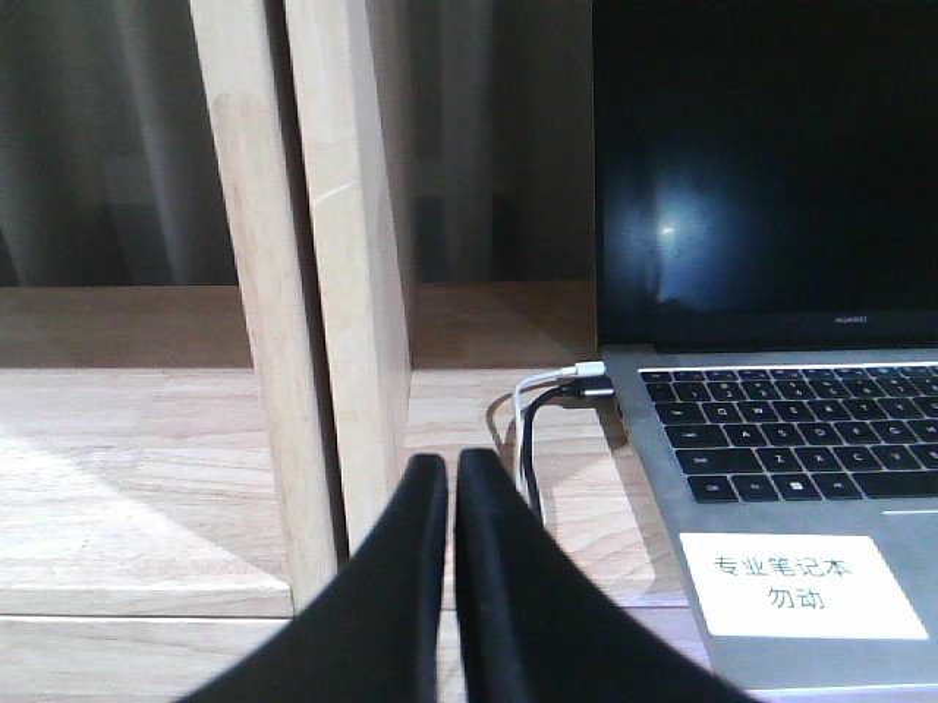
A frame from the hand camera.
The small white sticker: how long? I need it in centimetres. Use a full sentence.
The physical length of the small white sticker comes to roughly 7.8 cm.
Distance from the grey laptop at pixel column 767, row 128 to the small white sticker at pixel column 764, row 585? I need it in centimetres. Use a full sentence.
The direct distance between the small white sticker at pixel column 764, row 585 and the grey laptop at pixel column 767, row 128 works out to 26.6 cm.
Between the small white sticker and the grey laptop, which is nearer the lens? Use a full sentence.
Comparing the grey laptop with the small white sticker, the nearer to the camera is the small white sticker.
